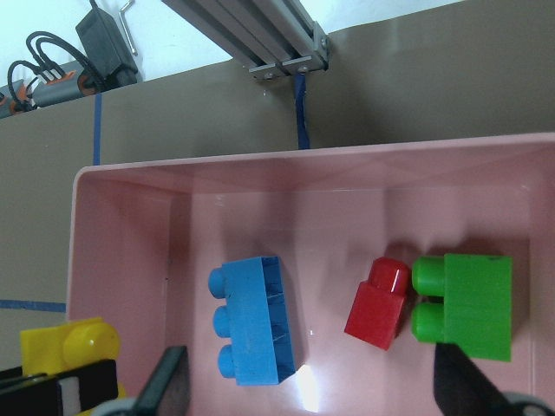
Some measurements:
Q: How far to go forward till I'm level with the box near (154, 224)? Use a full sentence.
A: The remaining forward travel before the fingers are even with the box near (154, 224) is 21.1 centimeters.
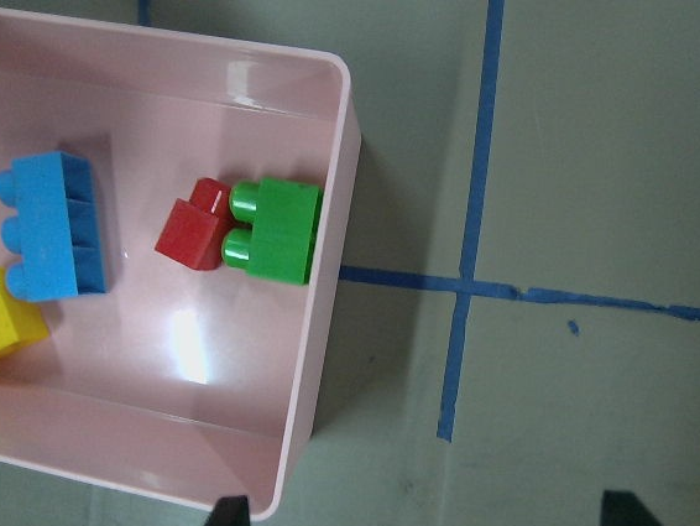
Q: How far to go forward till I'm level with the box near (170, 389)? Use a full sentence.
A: The remaining forward travel before the fingers are even with the box near (170, 389) is 24.2 centimeters.
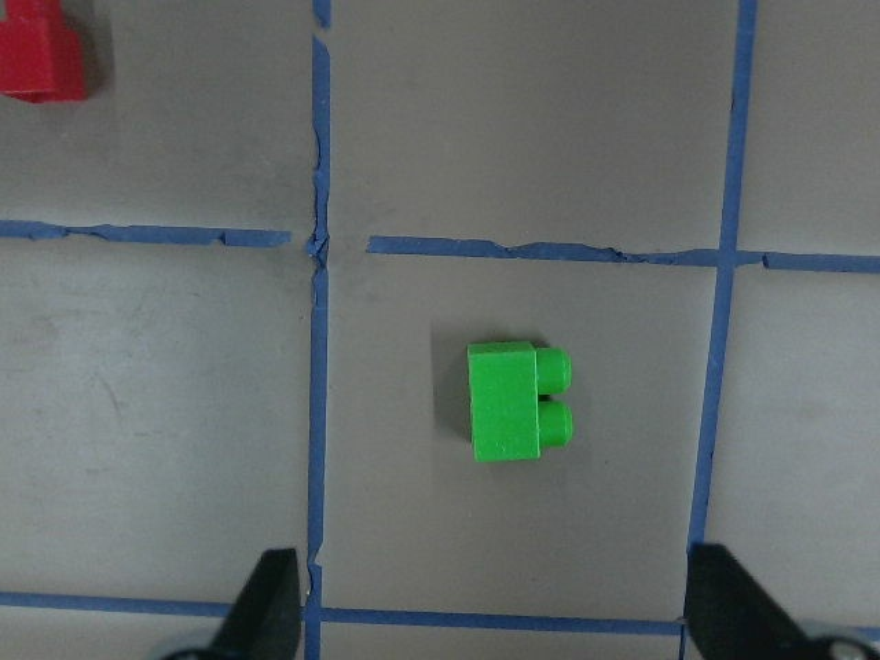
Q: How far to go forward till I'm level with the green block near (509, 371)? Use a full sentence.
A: The remaining forward travel before the fingers are even with the green block near (509, 371) is 19.5 centimeters.
